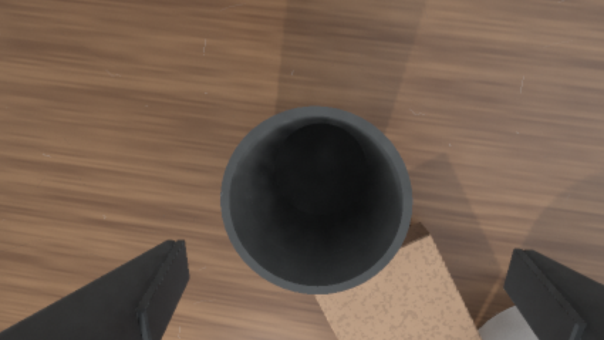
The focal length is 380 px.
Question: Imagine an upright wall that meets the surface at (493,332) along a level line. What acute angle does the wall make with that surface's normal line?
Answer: 90 deg.

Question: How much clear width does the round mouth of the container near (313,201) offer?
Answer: 6.5 centimeters.

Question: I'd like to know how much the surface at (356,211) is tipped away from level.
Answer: 86 deg.

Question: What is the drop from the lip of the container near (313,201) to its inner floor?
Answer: 9.3 centimeters.

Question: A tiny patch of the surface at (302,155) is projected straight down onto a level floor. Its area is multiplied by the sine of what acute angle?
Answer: 90 deg.

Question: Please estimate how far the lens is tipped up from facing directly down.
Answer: 9 deg.

